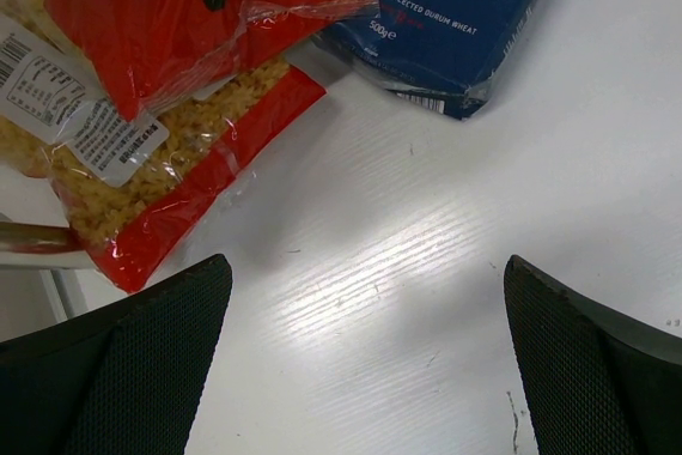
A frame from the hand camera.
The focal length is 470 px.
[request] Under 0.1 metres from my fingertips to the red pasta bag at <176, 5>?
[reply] nope
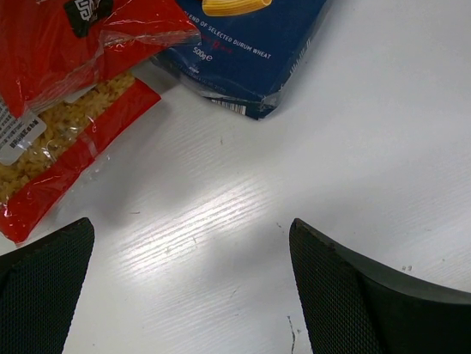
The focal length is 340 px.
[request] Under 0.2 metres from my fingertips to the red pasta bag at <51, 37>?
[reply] yep
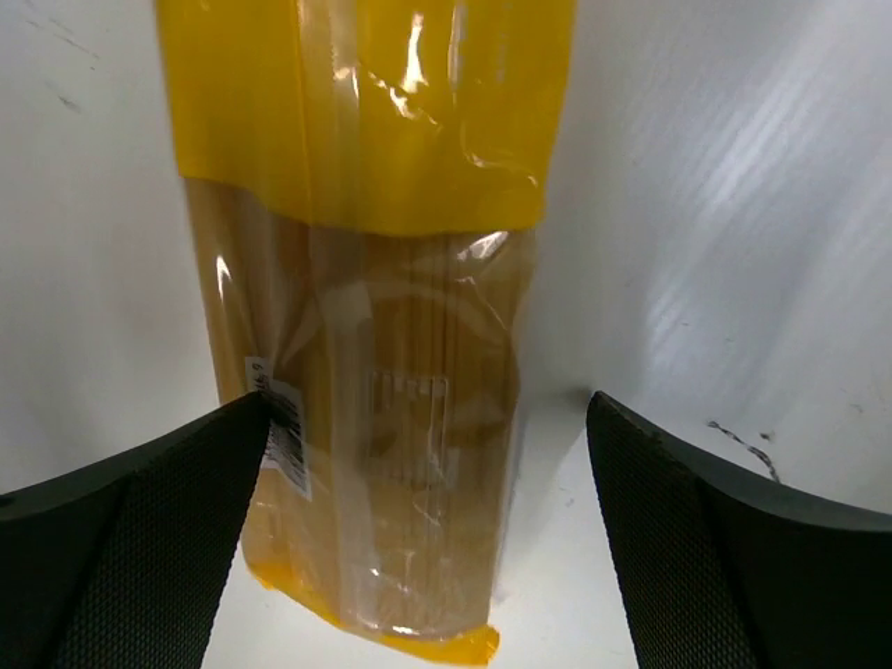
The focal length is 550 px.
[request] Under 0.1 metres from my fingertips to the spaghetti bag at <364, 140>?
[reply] yep
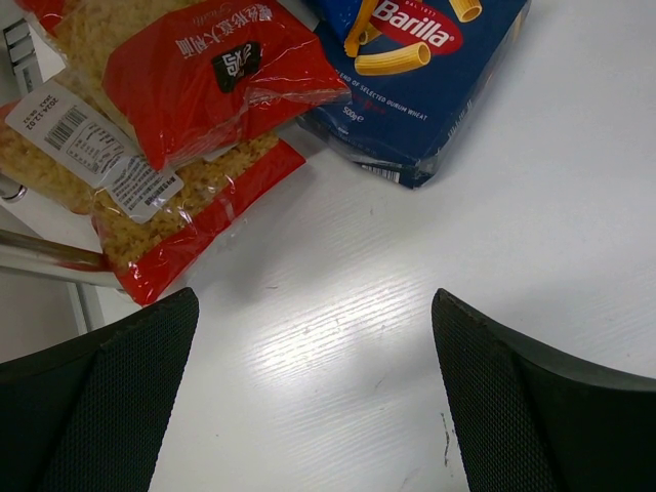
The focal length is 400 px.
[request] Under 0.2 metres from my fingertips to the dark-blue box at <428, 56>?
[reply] nope
